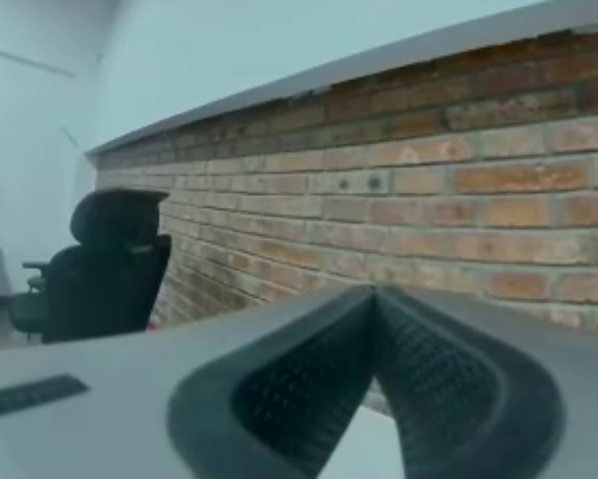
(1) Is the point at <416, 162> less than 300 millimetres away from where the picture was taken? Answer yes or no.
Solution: no
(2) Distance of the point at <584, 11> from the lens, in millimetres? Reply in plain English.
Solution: I'd say 257 millimetres.
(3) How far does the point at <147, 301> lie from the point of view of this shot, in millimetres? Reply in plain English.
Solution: Approximately 1137 millimetres.
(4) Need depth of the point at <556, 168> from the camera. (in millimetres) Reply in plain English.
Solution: It's roughly 399 millimetres from the lens.
